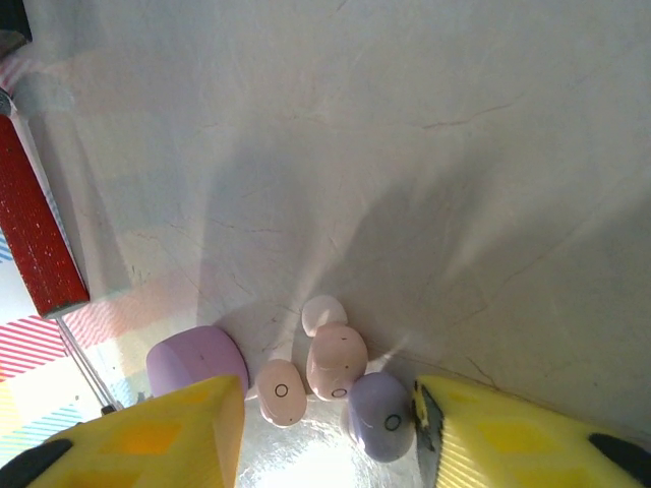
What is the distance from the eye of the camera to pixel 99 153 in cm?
22.7

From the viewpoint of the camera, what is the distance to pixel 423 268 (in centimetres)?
8.7

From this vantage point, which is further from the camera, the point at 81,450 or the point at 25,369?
the point at 25,369

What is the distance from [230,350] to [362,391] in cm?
8.1

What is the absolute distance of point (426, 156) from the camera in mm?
79

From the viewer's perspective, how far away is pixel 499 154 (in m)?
0.069

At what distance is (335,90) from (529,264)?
0.055 m

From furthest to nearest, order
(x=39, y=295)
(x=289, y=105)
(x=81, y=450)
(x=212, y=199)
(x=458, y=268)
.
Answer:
(x=39, y=295) > (x=212, y=199) > (x=289, y=105) > (x=458, y=268) > (x=81, y=450)

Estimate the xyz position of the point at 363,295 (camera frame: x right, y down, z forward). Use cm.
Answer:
(1.1, 1.3, 10.2)

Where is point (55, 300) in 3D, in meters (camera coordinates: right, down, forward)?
(-0.225, 0.047, 0.335)

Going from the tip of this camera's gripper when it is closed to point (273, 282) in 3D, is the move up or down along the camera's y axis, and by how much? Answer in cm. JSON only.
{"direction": "up", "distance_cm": 2.3}

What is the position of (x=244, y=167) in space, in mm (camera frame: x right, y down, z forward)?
(-24, -25, 126)

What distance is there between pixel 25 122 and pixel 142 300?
0.786 ft

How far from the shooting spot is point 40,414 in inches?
23.74

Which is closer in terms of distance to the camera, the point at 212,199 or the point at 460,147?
the point at 460,147

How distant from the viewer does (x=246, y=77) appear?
0.113 metres

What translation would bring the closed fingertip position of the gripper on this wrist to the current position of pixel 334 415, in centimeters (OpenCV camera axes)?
(0.3, 1.9, 3.4)

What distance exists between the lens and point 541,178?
0.065 m

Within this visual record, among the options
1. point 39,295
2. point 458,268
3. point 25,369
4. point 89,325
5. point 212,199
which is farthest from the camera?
point 25,369

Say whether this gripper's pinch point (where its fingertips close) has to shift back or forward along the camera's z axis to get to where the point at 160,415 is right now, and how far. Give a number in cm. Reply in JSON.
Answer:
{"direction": "back", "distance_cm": 2.1}

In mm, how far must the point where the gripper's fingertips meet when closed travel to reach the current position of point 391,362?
19

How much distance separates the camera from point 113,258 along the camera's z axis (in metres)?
0.265

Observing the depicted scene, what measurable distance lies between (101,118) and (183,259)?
97 mm

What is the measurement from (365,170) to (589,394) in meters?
0.061

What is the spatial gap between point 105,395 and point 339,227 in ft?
1.489

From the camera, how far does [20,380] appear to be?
56.9 centimetres

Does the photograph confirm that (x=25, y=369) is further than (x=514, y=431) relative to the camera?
Yes
